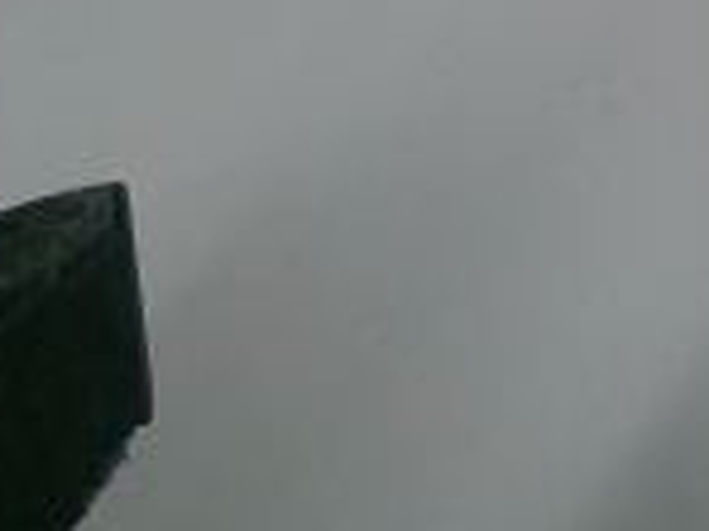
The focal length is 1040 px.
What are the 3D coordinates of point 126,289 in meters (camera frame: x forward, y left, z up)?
(0.088, 0.017, -0.002)

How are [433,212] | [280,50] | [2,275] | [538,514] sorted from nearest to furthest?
[2,275]
[538,514]
[433,212]
[280,50]

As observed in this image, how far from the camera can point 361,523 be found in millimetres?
178

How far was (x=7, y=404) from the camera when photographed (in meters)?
0.075

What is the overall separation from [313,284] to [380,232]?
16mm

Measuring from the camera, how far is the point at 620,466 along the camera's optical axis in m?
0.177

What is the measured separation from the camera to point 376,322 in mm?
195

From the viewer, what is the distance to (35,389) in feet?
0.255

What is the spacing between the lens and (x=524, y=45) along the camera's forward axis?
0.729 feet

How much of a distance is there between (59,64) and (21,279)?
165 mm

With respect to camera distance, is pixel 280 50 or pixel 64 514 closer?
pixel 64 514

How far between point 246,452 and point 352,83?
8.0 cm

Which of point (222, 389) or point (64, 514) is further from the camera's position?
point (222, 389)

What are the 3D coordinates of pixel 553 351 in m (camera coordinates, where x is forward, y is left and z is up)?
(0.188, -0.036, -0.016)

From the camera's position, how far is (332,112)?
0.219m

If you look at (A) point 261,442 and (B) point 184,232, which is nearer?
(A) point 261,442

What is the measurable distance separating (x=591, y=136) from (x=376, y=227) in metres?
0.048

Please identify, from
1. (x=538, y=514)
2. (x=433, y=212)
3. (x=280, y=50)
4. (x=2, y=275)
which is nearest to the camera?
(x=2, y=275)

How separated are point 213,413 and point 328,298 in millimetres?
28

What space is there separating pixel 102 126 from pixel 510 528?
115 millimetres

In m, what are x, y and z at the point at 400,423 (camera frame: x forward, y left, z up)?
(0.185, -0.009, -0.027)

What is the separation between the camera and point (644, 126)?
0.209m

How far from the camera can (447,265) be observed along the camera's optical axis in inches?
7.82
